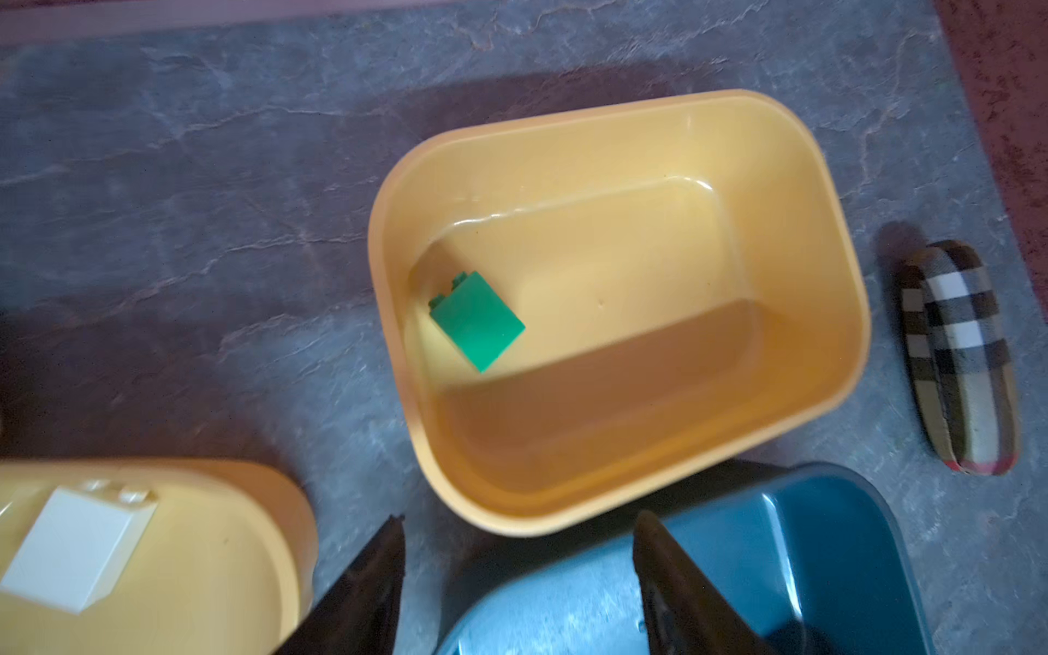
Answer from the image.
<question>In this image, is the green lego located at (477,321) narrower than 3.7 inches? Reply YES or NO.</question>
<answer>YES</answer>
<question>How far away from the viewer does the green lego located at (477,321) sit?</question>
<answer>Approx. 18.3 centimetres</answer>
